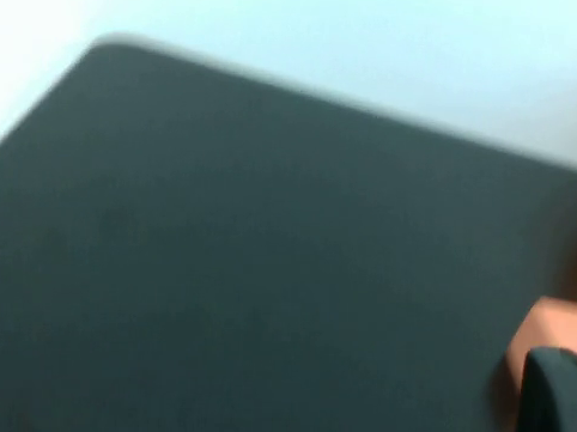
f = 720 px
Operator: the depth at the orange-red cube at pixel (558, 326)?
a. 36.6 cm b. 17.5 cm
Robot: a
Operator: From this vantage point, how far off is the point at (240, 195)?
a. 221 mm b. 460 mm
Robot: b
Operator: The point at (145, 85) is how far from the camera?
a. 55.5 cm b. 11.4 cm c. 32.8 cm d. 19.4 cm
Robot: a
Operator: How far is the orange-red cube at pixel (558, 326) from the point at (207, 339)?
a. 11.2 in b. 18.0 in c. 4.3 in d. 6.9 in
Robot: d
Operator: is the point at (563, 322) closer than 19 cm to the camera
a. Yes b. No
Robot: b
